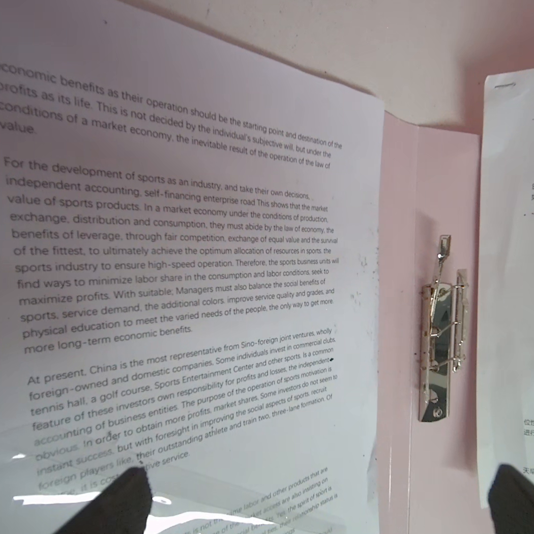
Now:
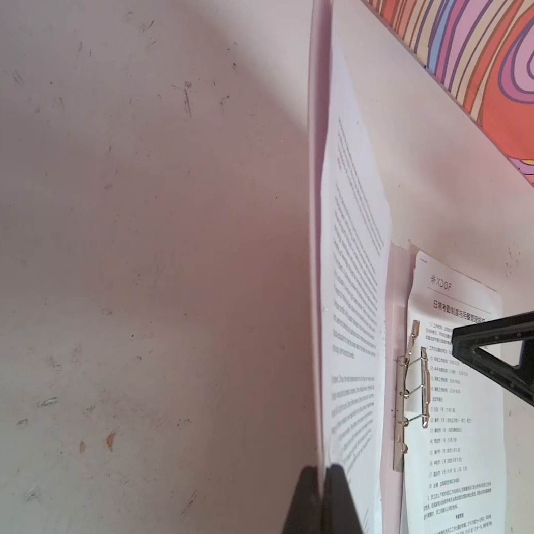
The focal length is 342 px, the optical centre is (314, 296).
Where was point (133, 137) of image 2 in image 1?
out of view
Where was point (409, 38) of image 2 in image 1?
out of view
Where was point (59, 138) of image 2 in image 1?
out of view
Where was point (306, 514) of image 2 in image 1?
on the gripper
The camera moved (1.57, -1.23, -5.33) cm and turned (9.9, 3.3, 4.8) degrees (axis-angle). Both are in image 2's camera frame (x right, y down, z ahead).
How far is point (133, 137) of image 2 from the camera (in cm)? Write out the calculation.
Match in image 1: out of view, so can't triangulate
Depth by eye ≈ 20.3 cm
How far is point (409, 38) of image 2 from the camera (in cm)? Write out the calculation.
Match in image 1: out of view, so can't triangulate
Depth by eye ≈ 43.5 cm
